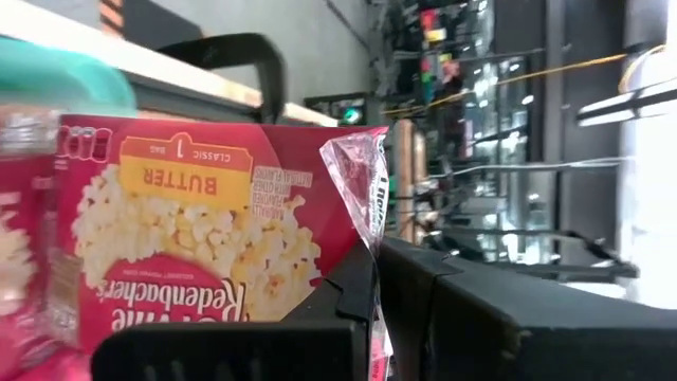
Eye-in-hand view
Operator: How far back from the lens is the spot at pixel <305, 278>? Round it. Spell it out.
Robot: eleven centimetres
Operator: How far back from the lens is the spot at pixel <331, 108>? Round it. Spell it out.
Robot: two hundred sixty-three centimetres
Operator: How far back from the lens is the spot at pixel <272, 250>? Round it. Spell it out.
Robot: eleven centimetres
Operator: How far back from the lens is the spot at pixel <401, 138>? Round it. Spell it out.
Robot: one hundred sixty-four centimetres
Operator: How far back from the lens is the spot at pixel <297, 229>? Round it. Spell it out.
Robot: eleven centimetres
